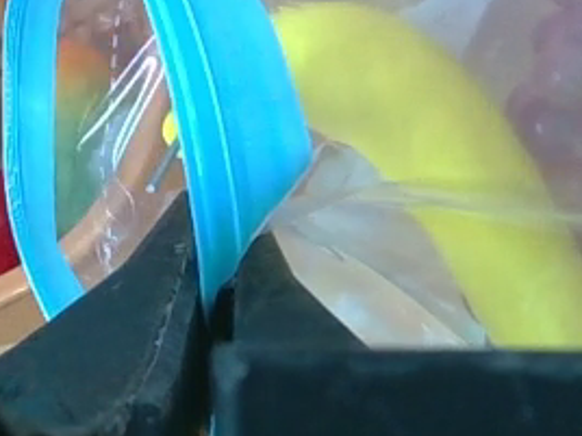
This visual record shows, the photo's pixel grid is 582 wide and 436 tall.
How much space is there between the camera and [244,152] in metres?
0.116

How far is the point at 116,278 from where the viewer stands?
0.363 ft

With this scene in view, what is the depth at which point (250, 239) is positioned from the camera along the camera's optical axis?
0.389 feet

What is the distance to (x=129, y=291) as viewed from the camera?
106mm

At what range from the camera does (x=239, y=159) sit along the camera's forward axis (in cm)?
11.6

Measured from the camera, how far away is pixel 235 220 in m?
0.116

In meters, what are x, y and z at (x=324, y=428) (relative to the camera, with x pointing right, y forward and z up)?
(0.001, 0.034, -0.007)

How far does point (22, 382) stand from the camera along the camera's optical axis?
8.0 cm

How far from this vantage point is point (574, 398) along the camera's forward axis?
0.114 feet

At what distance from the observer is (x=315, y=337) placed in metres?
0.090
